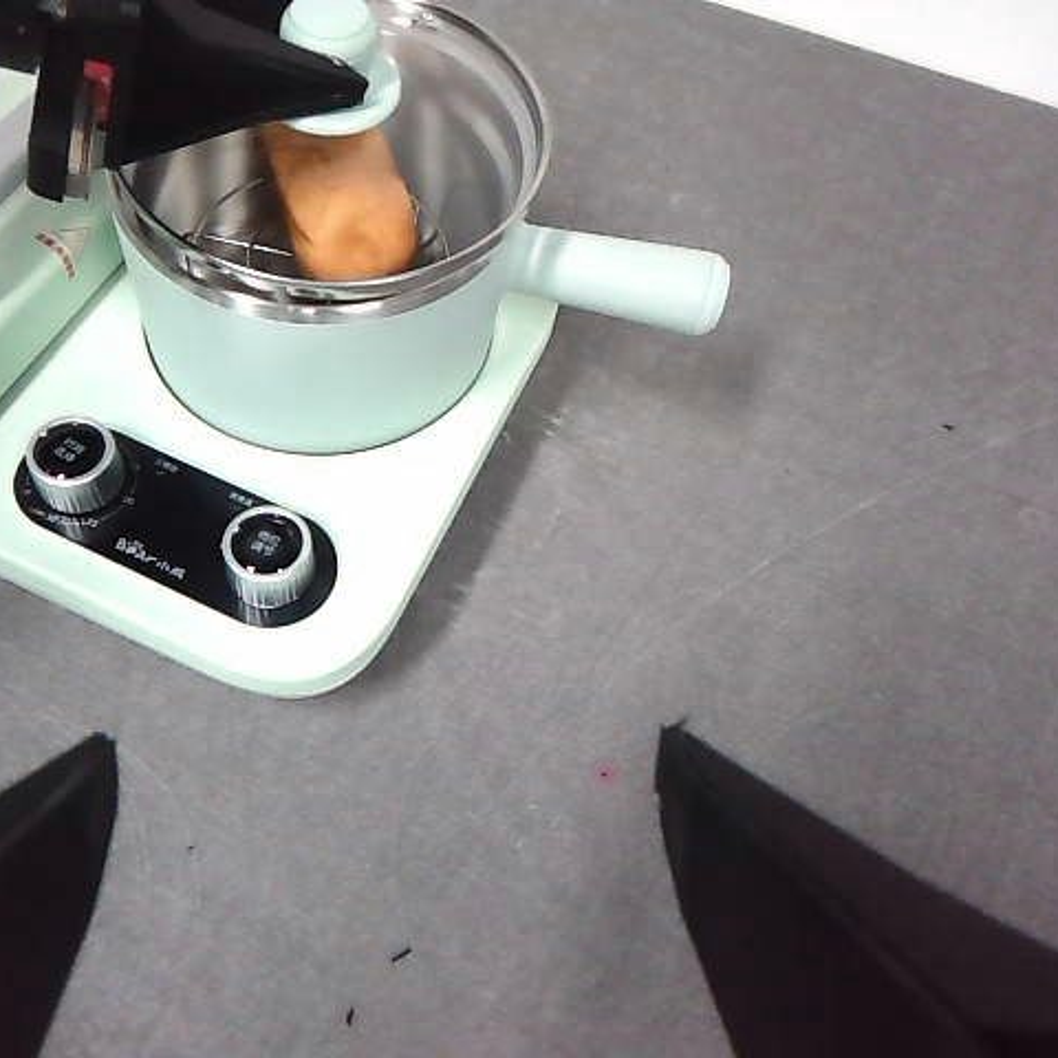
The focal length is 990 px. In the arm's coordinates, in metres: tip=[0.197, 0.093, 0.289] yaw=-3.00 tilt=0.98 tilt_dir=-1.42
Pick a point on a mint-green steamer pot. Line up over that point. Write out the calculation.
Mint-green steamer pot: pixel (289, 362)
Spot straight below the gripper: (389, 1056)
Error right in the image: about -0.036 m
Error up in the image: about 0.203 m
Image right, in the arm's axes = (cos(yaw), sin(yaw)) = (cos(-3.00), sin(-3.00)) = (-0.990, -0.141)
Image up, in the arm's axes = (-sin(yaw), cos(yaw)) = (0.141, -0.990)
Move = error right * image right + error up * image up = -0.036 * (-0.990, -0.141) + 0.203 * (0.141, -0.990) = (0.064, -0.196) m
Goal = tip + move = (0.197, 0.093) + (0.064, -0.196) = (0.261, -0.103) m
Length of the move = sqrt(0.064^2 + (-0.196)^2) = 0.206 m
Lined up already (within 0.02 m)? 0.206 >= 0.02, so no
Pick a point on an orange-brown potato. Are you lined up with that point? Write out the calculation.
Orange-brown potato: pixel (349, 203)
Spot straight below the gripper: (389, 1056)
Error right in the image: about -0.015 m
Error up in the image: about 0.257 m
Image right, in the arm's axes = (cos(yaw), sin(yaw)) = (cos(-3.00), sin(-3.00)) = (-0.990, -0.141)
Image up, in the arm's axes = (-sin(yaw), cos(yaw)) = (0.141, -0.990)
Move = error right * image right + error up * image up = -0.015 * (-0.990, -0.141) + 0.257 * (0.141, -0.990) = (0.051, -0.252) m
Goal = tip + move = (0.197, 0.093) + (0.051, -0.252) = (0.248, -0.159) m
Length of the move = sqrt(0.051^2 + (-0.252)^2) = 0.257 m
Lined up (within 0.02 m)? 0.257 >= 0.02, so no
